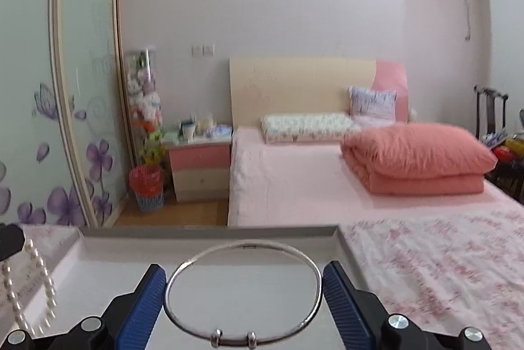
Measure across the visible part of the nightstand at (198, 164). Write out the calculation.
Physical size ≈ 46.2 cm
Edge pixels: (196, 137), (201, 200)
Size in the image = √((201 − 196)² + (200 − 137)²) = 63 px
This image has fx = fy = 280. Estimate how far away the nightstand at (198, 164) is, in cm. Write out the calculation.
Distance from the camera = focal length × physical size ÷ size in the image = 280 × 46.2 ÷ 63 = 205.3 cm
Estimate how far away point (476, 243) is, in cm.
28.2
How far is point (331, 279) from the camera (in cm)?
10.7
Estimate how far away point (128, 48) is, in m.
1.901
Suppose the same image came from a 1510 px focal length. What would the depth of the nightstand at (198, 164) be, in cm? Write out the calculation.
Distance from the camera = focal length × physical size ÷ size in the image = 1510 × 46.2 ÷ 63 = 1107.3 cm
